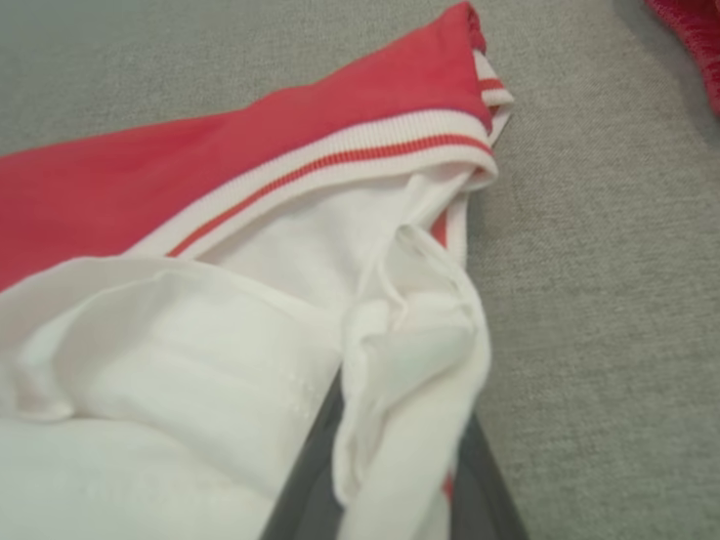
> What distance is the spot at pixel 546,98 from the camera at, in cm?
15.4 centimeters
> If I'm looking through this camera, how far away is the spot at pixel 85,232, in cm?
14.1 centimeters
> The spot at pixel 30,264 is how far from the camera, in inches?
5.4 inches
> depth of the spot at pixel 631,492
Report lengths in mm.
85 millimeters
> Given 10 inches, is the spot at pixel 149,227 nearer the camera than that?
Yep
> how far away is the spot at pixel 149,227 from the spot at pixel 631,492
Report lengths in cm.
13.0 centimeters
